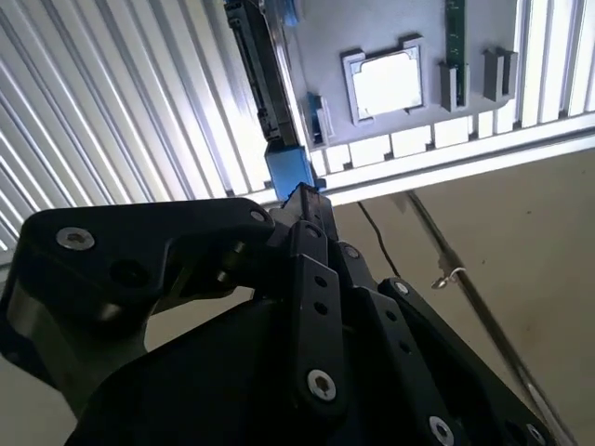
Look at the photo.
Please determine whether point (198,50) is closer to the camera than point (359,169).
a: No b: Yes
b
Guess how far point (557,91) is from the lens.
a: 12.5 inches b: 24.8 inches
a
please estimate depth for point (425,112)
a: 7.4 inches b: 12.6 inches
b
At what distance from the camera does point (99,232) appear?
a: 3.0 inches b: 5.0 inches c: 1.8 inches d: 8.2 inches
a
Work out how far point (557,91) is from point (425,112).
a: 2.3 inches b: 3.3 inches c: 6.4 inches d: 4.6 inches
d
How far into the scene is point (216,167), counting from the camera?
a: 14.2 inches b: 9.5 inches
a
